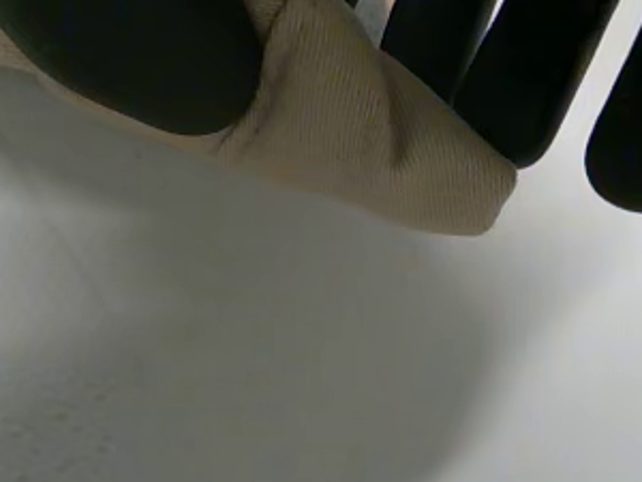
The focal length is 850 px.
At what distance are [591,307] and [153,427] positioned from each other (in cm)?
12.1

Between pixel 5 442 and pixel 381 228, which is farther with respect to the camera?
pixel 381 228

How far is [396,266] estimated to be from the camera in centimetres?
18.6

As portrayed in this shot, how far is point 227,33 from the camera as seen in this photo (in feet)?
0.286

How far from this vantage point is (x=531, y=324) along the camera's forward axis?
196 mm

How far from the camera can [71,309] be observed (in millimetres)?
144

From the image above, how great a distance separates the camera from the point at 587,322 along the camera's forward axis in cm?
20.7

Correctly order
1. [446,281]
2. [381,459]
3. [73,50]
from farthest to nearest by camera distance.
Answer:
[446,281], [381,459], [73,50]

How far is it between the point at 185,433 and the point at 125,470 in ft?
0.039

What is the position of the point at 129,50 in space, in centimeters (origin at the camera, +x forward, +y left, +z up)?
(8.0, 1.8, 1.8)

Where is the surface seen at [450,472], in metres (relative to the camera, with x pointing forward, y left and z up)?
(0.160, -0.025, -0.043)

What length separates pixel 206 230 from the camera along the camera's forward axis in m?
0.167

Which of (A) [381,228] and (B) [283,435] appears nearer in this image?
(B) [283,435]

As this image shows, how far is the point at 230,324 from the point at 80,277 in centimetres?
2.8

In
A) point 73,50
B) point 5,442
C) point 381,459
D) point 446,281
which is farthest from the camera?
point 446,281

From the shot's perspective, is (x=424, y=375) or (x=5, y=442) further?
(x=424, y=375)

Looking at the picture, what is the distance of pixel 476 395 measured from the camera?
17.5cm

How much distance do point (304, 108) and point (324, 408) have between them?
71 millimetres

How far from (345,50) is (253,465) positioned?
74 millimetres

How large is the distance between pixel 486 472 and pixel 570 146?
4.89 inches

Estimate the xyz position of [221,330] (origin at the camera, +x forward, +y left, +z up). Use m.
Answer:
(0.155, 0.018, -0.016)

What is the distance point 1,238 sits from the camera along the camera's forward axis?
0.145 m

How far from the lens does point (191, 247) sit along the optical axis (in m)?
0.163
